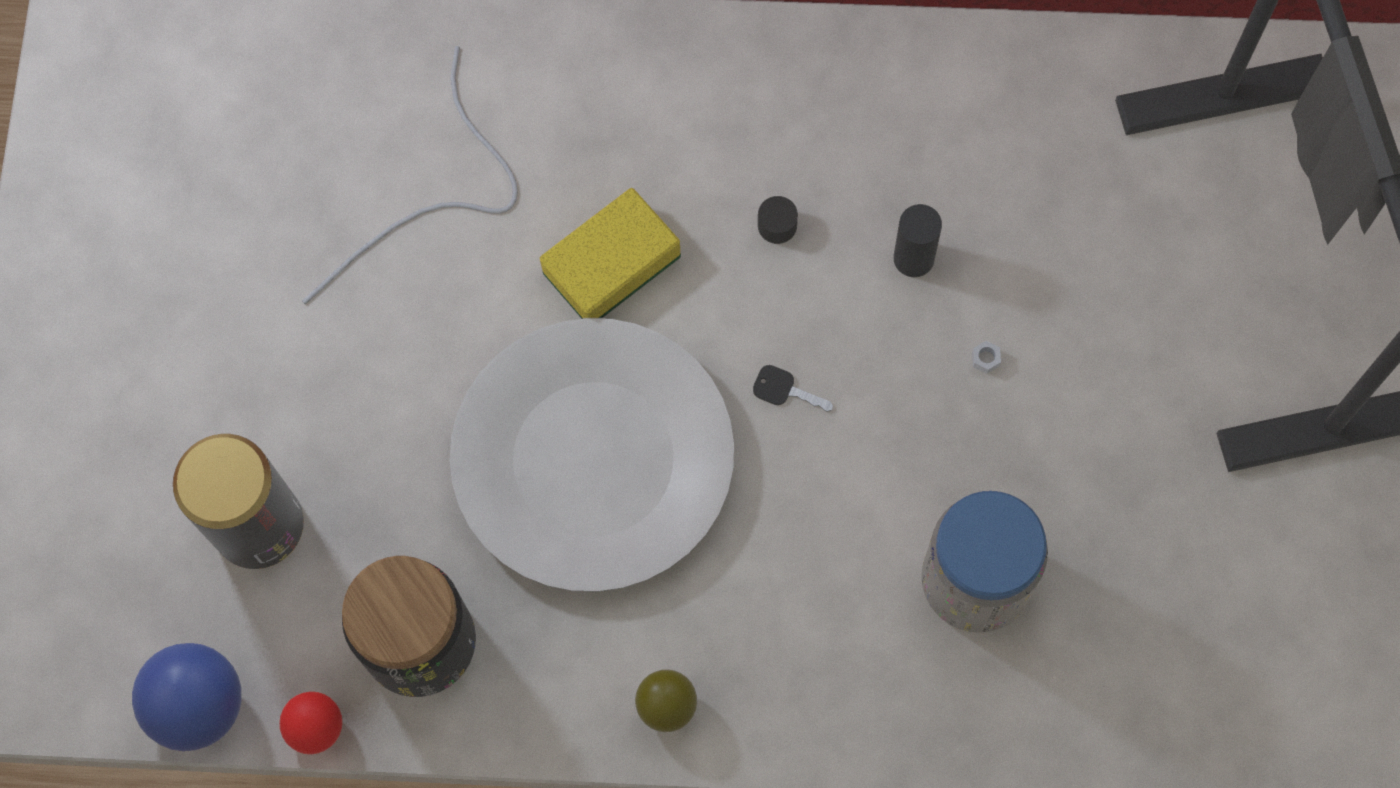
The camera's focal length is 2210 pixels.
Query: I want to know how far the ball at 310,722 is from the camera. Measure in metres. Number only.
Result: 1.50
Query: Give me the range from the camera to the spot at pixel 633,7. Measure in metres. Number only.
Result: 1.71
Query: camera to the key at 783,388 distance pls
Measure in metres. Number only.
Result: 1.61
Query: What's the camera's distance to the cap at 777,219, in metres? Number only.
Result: 1.63
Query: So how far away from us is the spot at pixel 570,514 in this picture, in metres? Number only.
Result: 1.58
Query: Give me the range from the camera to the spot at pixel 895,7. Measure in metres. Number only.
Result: 1.70
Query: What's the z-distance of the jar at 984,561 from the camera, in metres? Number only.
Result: 1.46
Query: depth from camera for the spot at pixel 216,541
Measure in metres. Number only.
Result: 1.50
